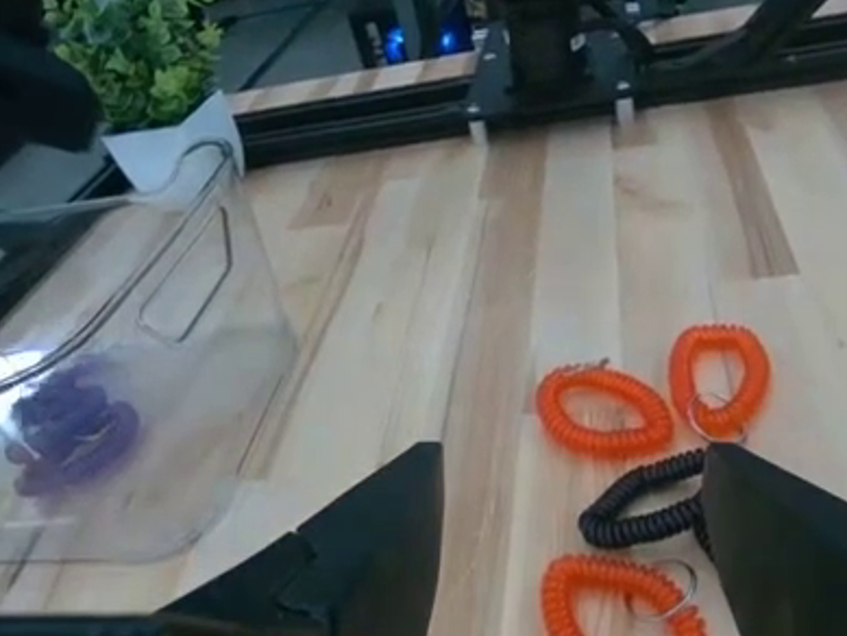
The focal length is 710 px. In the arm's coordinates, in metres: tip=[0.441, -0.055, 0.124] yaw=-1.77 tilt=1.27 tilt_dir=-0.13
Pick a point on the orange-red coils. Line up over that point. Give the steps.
Orange-red coils: pixel (608, 410)
Where the gripper would land: below the image
Gap right in the image ≈ 0.001 m
Gap up in the image ≈ 0.154 m
Image right, in the arm's axes = (cos(yaw), sin(yaw)) = (cos(-1.77), sin(-1.77)) = (-0.198, -0.980)
Image up, in the arm's axes = (-sin(yaw), cos(yaw)) = (0.980, -0.198)
Move = gap right × image right + gap up × image up = 0.001 × (-0.198, -0.980) + 0.154 × (0.980, -0.198) = (0.151, -0.031) m
Goal = tip + move = (0.441, -0.055) + (0.151, -0.031) = (0.592, -0.086) m
Distance to move = √(0.151² + (-0.031)²) = 0.154 m
Lined up before moving (within 0.02 m)? 0.154 ≥ 0.02, so no
